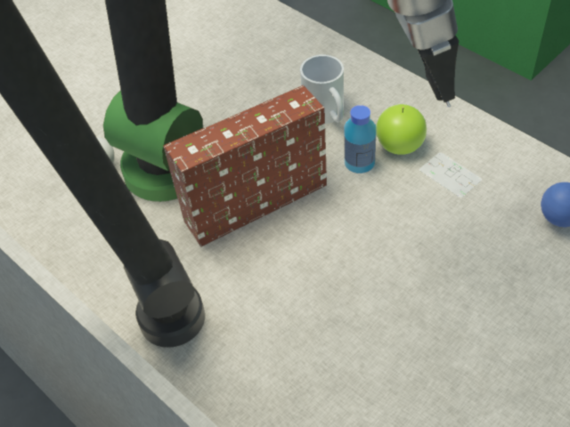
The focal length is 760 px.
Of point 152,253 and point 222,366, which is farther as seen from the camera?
point 222,366

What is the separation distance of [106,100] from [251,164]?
412 mm

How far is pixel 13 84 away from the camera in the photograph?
0.664m

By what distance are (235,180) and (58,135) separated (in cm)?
38.4

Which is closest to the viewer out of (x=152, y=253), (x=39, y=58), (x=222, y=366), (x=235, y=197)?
(x=39, y=58)

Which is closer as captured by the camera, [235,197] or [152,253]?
[152,253]

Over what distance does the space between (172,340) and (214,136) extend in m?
0.280

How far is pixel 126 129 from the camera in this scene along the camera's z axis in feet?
3.702

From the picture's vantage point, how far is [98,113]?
1338mm

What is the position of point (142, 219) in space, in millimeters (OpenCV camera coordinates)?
(-161, 7, 873)

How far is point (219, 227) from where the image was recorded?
1.132 m

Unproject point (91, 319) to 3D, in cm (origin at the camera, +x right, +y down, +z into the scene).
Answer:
(-23.3, 12.8, 93.2)

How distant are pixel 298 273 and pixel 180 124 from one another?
278 millimetres

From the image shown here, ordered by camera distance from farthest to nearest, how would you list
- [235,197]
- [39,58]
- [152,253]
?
[235,197]
[152,253]
[39,58]

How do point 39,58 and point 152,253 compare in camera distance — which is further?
point 152,253

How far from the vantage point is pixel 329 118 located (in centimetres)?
128.1

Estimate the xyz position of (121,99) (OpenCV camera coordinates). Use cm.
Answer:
(-24.0, -16.9, 113.8)

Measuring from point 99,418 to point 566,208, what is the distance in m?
0.928

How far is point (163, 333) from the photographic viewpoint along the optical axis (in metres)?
1.013

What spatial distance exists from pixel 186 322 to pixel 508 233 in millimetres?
486

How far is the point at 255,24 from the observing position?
1470 mm

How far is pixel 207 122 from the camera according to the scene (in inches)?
51.52

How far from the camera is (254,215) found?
1156 millimetres
